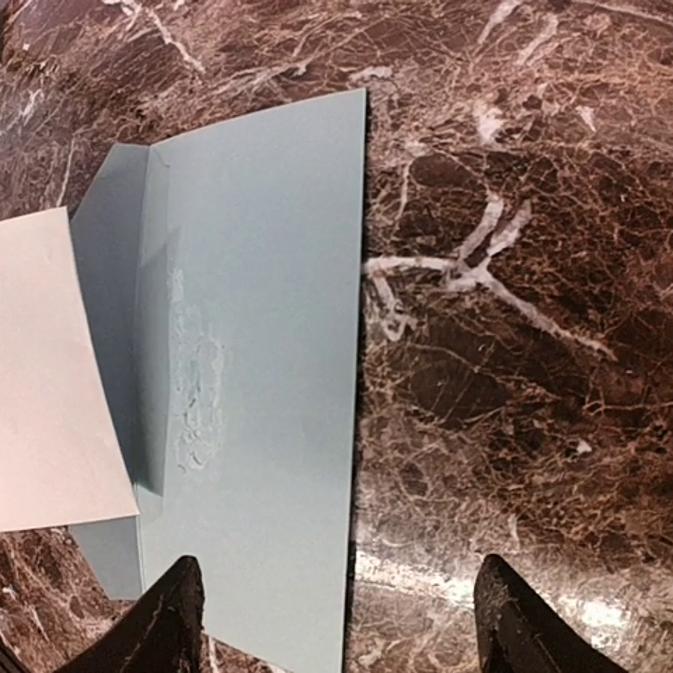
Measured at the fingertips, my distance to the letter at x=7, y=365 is 0.150 metres.
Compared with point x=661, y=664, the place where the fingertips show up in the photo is higher.
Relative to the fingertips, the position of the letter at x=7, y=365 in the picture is higher.
